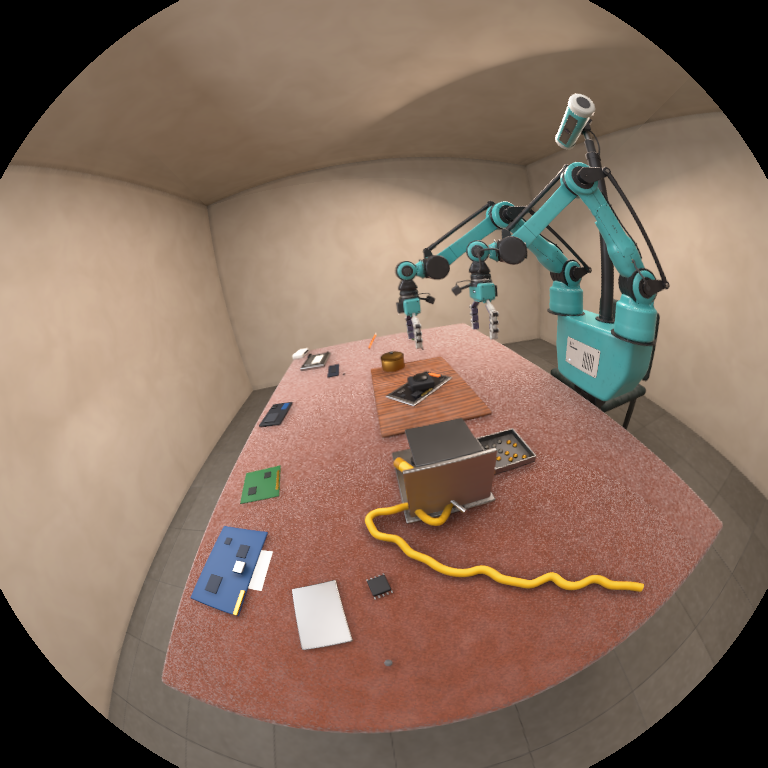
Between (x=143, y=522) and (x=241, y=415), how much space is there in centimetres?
175.3

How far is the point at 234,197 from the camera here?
2.243m

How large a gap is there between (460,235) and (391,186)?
102.6 cm

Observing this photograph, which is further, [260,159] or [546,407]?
[260,159]

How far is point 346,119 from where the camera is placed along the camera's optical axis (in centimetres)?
132.7

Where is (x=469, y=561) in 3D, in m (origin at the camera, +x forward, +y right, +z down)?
(0.384, 0.156, 0.324)

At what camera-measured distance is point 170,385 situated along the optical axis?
1674mm

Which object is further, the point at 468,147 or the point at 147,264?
the point at 468,147

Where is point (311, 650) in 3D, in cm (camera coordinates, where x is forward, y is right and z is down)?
(25.5, -11.8, 43.3)

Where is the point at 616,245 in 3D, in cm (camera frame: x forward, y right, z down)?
(45.0, 64.8, -38.6)

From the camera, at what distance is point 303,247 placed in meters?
2.657

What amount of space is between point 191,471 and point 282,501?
72.58 inches

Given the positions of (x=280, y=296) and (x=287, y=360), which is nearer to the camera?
(x=280, y=296)

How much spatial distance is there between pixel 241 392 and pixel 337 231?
227.3 centimetres

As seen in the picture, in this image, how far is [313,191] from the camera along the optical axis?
2379mm

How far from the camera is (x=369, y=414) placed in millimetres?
913

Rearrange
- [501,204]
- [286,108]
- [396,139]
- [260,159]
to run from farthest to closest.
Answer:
[396,139]
[260,159]
[286,108]
[501,204]

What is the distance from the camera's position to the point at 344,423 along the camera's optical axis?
0.884m

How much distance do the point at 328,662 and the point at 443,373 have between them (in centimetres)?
103.4

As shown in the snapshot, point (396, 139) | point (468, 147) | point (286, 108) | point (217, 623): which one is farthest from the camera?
point (468, 147)

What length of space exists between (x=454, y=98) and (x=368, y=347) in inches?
82.60

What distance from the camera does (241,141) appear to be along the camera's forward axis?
1.223 meters

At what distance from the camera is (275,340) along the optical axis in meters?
3.078
